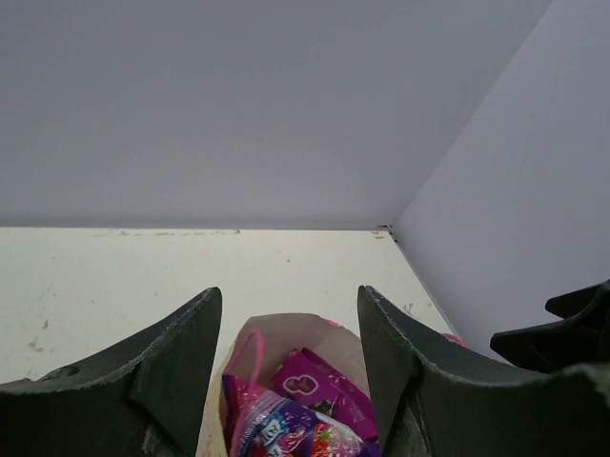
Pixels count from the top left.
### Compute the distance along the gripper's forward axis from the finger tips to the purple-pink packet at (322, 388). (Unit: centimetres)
5.7 cm forward.

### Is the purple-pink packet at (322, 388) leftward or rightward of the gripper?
Easy: right.

